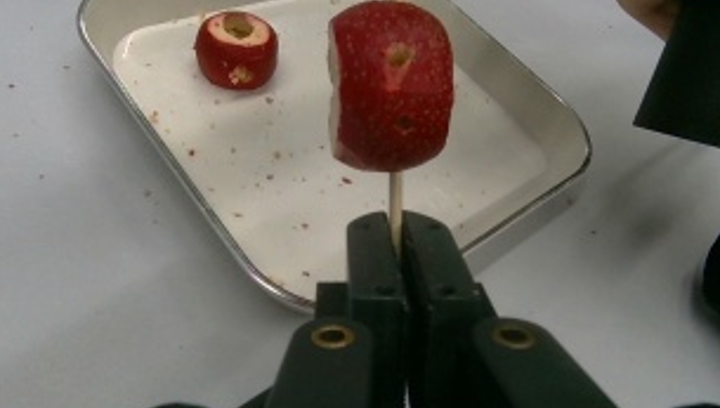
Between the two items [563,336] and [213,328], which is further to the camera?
[563,336]

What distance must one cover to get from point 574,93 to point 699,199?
2.86 inches

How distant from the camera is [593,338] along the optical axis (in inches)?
6.58

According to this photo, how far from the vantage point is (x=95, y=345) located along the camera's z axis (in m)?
0.123

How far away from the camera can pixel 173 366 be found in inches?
4.92

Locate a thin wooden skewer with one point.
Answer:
(395, 196)

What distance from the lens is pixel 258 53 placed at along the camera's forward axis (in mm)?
176

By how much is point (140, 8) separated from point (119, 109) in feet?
0.146

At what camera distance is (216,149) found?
16.6 cm

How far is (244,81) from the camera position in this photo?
179 mm

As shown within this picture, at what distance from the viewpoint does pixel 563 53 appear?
0.899ft

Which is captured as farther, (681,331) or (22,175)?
(681,331)

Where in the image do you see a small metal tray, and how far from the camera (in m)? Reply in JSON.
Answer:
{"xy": [548, 121], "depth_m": 0.213}

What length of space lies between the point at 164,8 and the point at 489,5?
17.3 cm

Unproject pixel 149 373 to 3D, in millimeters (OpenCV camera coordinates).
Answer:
(-52, 42, 122)

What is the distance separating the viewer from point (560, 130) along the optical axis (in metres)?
0.209

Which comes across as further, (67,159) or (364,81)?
(67,159)

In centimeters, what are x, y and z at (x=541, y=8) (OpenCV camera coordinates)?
(10.3, -11.1, 29.8)

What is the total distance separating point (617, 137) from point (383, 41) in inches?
7.87
